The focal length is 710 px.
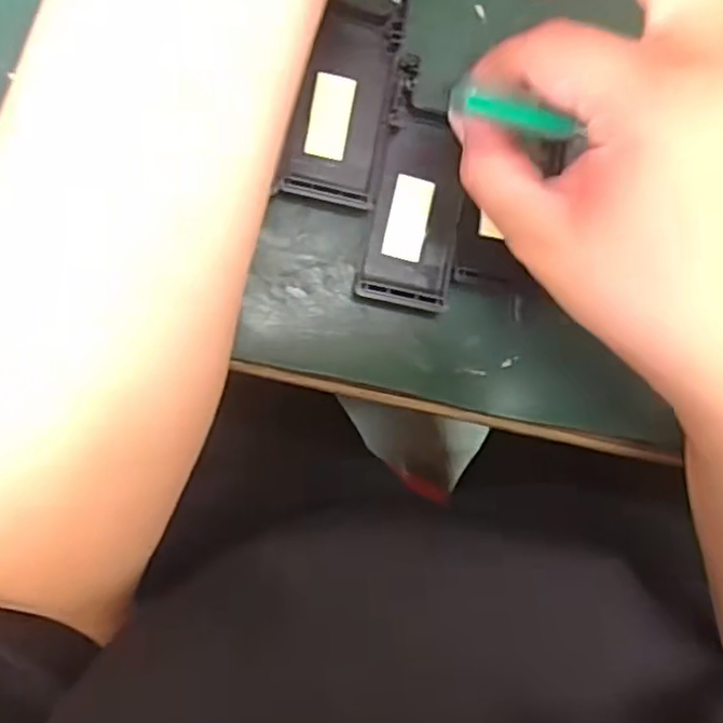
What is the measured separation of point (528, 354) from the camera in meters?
0.308

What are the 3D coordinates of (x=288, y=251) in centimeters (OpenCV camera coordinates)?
(-3.0, -4.5, 29.2)

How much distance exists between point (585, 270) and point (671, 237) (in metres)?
0.030

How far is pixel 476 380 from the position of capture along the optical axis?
30.3 cm

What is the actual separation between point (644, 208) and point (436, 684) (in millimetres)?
203

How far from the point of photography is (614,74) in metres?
0.196

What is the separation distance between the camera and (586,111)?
0.207 meters

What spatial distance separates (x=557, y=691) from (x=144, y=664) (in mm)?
159

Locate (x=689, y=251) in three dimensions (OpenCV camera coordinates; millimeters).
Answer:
(92, -31, 203)

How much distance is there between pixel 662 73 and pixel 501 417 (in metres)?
0.153

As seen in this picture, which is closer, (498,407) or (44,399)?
(44,399)

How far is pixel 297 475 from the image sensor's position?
41.2cm

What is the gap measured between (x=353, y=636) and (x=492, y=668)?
0.197 feet

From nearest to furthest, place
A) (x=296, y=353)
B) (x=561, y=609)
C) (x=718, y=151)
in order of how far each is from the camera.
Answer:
(x=718, y=151), (x=296, y=353), (x=561, y=609)

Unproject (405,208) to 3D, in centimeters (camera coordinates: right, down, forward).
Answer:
(1.8, -6.4, 29.9)

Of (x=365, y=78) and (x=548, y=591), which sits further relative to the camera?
(x=548, y=591)

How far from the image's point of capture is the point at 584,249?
0.724ft

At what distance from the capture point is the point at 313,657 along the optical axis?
0.296 meters

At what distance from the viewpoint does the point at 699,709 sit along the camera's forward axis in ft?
0.869

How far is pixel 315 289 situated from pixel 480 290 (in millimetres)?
71

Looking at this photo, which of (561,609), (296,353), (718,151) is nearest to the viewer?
(718,151)

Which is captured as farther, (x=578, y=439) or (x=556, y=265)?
(x=578, y=439)

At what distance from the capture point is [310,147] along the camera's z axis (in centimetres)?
29.3
